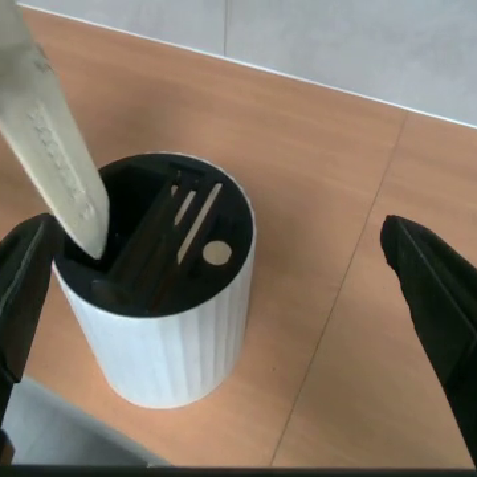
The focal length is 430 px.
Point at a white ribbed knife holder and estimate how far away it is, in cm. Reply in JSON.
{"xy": [158, 297], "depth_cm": 28.9}
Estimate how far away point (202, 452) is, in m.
0.375
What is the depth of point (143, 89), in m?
0.690
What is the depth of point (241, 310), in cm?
35.2
